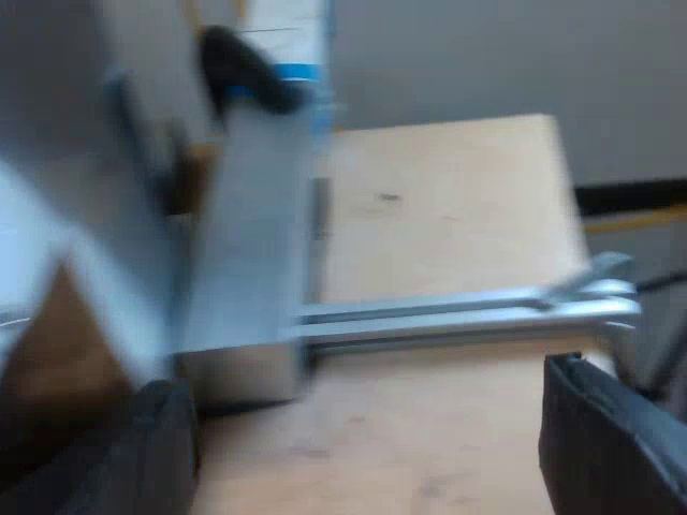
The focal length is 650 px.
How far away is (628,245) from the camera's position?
1.500 meters

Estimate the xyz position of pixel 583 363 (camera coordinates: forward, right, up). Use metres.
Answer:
(0.104, 0.036, -0.015)

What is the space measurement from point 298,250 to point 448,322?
124 millimetres

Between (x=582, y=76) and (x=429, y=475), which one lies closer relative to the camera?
(x=429, y=475)

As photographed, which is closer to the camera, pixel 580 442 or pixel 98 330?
pixel 580 442

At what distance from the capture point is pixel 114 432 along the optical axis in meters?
0.091

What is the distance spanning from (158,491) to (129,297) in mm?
322

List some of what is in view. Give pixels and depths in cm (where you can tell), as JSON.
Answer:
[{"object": "wooden table", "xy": [451, 215], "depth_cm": 59.5}, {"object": "blue band", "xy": [297, 72]}]

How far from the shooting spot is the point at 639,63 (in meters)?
1.243

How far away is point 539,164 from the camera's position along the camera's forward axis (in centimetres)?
62.4

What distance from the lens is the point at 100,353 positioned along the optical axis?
373 mm

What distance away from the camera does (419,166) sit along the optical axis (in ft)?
2.097

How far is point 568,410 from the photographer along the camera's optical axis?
0.098m

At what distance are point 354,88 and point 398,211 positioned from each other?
0.750 metres

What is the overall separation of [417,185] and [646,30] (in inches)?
32.11

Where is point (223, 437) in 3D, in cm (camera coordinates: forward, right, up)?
(48.0, -9.4, -12.3)

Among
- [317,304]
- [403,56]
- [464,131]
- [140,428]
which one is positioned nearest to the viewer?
[140,428]

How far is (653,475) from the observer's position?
0.254 ft
